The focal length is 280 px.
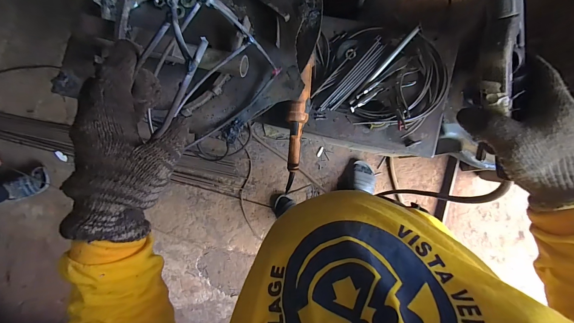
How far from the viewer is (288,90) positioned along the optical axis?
1.468ft

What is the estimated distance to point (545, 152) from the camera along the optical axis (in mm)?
261

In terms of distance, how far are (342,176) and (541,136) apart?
1020 mm

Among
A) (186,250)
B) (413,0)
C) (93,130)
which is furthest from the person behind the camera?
(186,250)

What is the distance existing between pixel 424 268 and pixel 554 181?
152mm

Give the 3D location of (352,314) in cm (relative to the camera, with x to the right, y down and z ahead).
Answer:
(5.1, 11.8, 22.3)

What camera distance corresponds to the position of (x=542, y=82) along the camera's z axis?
28.4 cm

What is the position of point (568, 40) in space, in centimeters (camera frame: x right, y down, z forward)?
(84.3, -36.4, 83.6)

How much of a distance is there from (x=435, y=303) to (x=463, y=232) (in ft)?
3.983

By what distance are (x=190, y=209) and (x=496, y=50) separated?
51.89 inches

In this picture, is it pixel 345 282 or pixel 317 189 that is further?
pixel 317 189

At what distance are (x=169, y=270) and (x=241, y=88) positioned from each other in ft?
3.974

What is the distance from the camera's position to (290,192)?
1283 millimetres

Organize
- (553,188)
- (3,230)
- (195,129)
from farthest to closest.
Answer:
(3,230), (195,129), (553,188)

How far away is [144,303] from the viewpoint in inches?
10.77

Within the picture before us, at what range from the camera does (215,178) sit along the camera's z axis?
4.386ft

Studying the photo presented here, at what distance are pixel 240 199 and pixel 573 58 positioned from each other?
1269mm

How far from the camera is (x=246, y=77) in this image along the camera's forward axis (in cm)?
46.1

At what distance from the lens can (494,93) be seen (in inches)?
10.92

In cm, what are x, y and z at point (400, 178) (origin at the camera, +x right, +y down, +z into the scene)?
(49.9, 7.5, 125.1)

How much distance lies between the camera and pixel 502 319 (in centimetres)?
19.1

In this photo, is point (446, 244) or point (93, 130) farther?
point (446, 244)

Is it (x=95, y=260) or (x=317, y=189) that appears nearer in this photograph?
(x=95, y=260)
